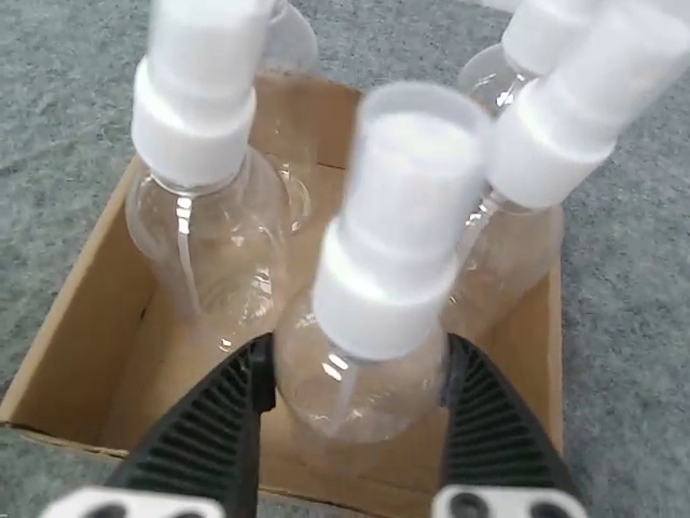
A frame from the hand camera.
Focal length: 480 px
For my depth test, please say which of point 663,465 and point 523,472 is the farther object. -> Probably point 663,465.
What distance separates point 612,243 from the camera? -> It's about 9.4 in away.
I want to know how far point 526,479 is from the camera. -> Its depth is about 3.2 in.
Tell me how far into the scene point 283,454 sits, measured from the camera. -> Estimated at 7.2 in.
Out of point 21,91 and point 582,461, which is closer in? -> Point 582,461 is closest.
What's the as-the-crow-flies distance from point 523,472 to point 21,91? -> I'd say 11.2 in.
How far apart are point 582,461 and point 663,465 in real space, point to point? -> Approximately 1.2 in.
